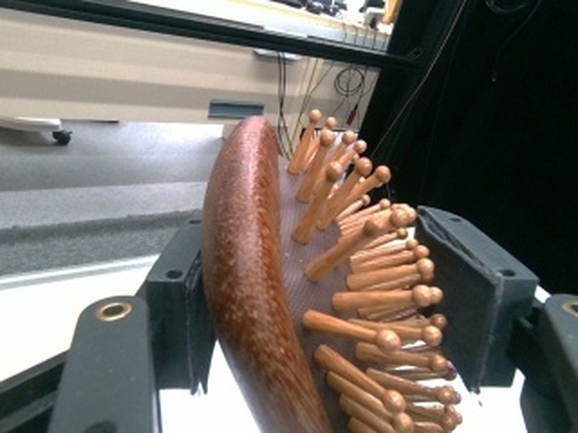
Q1. the spot at 443,141 or the spot at 98,42 nearer to camera
A1. spot at 98,42

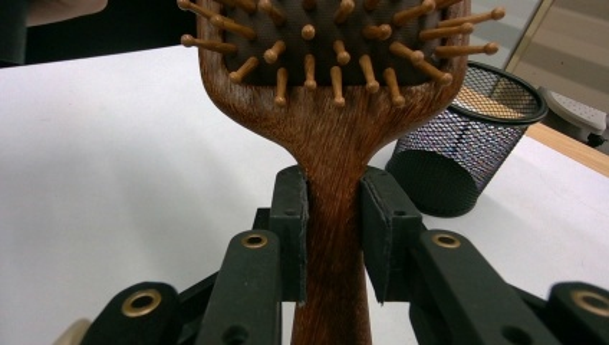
Q2. the spot at 591,53 or the spot at 289,22 nearer to camera
A2. spot at 289,22

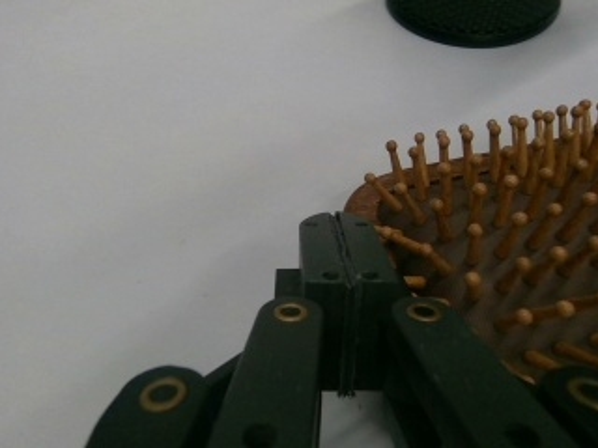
Q3. the spot at 202,258 or the spot at 531,346 nearer to camera
A3. spot at 531,346

